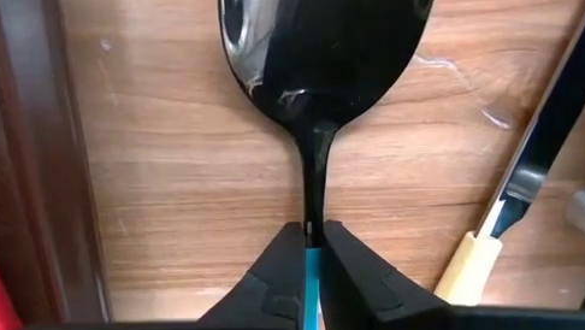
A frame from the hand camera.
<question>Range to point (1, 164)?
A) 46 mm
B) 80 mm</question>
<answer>B) 80 mm</answer>
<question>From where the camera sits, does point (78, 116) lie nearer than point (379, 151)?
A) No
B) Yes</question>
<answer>B) Yes</answer>
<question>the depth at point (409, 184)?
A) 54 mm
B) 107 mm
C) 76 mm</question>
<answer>B) 107 mm</answer>
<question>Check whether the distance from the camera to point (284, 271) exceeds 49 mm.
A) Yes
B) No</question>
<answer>A) Yes</answer>
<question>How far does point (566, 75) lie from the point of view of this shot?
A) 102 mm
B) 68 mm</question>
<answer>A) 102 mm</answer>
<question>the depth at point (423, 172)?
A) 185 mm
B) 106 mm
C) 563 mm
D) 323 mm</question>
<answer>B) 106 mm</answer>
